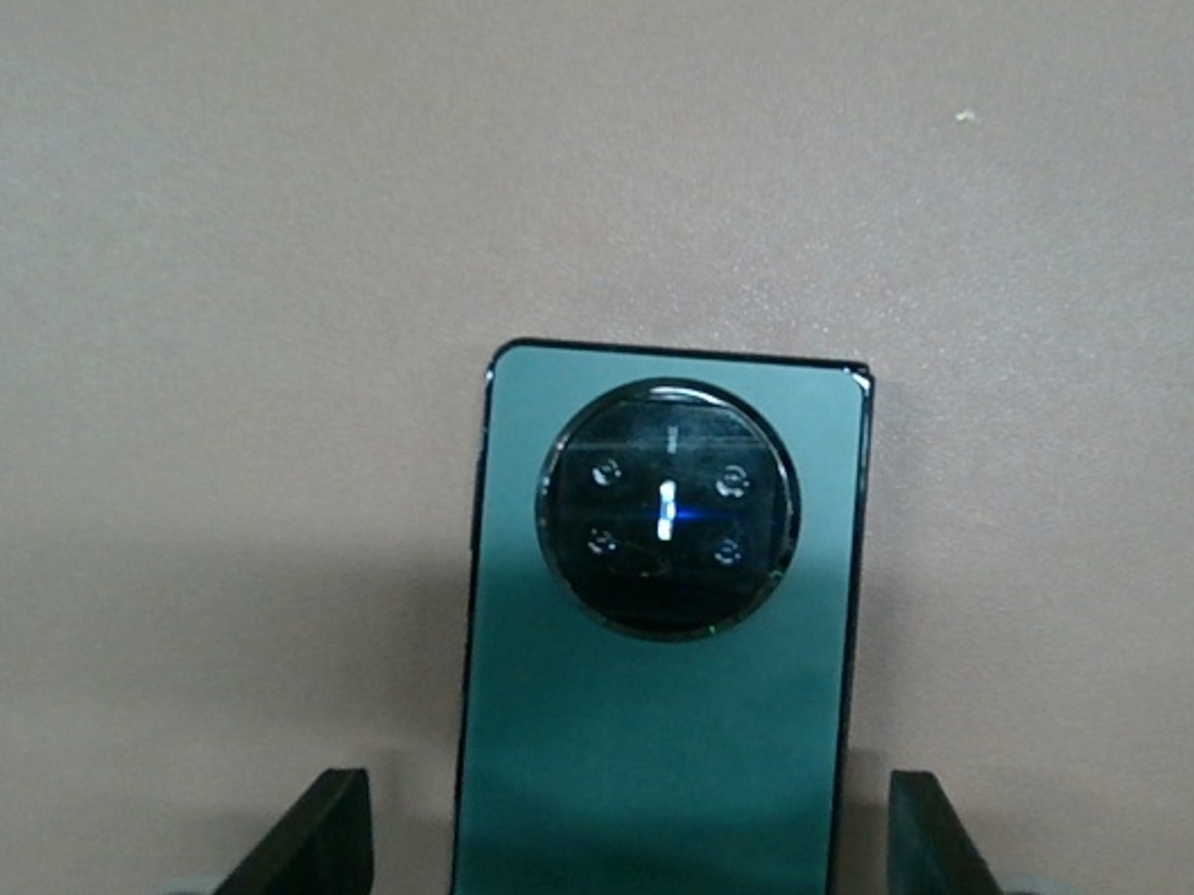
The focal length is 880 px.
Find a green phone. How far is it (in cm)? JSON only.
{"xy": [670, 516], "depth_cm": 15.7}
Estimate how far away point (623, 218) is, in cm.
17.3
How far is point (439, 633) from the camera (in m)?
0.173
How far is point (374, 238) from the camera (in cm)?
17.3
